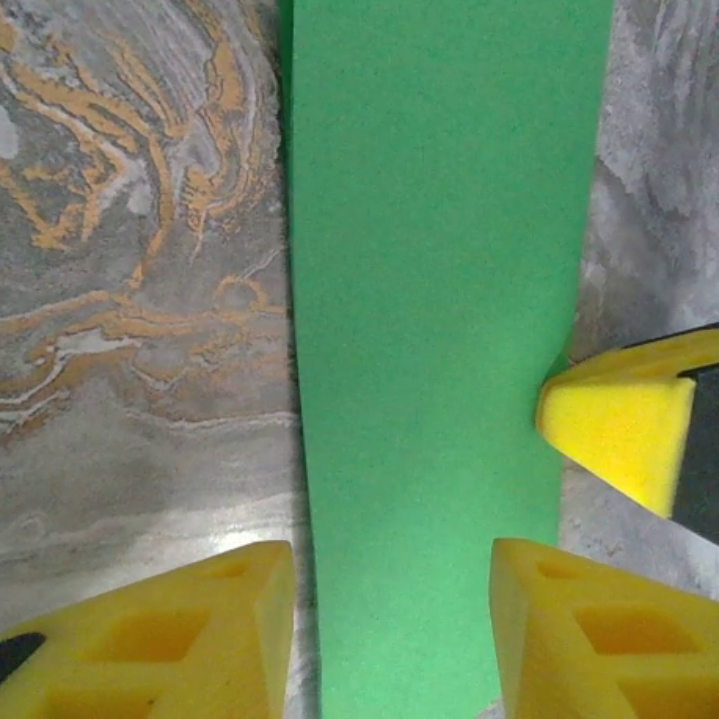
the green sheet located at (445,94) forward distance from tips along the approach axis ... 7cm
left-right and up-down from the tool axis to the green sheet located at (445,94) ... right by 1cm, then up by 6cm
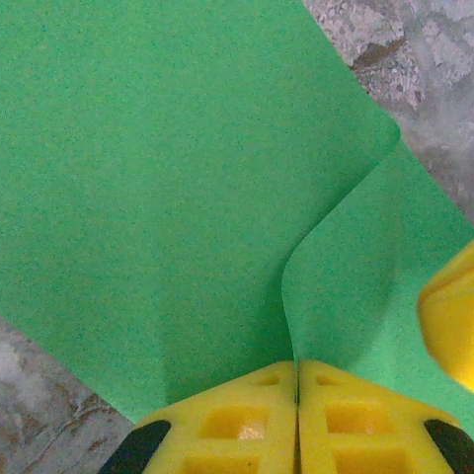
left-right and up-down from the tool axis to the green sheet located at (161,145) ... left by 3cm, then up by 5cm
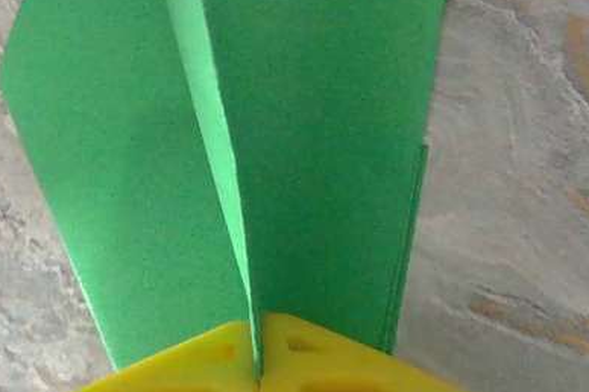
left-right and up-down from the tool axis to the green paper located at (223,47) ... left by 1cm, then up by 4cm
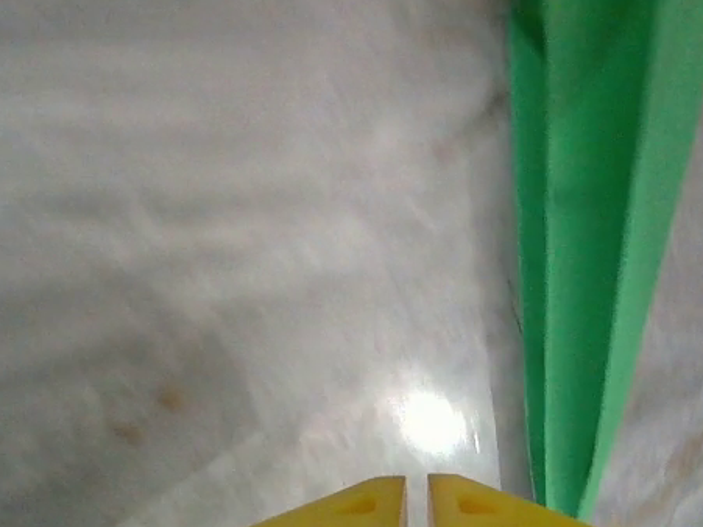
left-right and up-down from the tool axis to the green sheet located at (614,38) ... right by 4cm, then up by 6cm
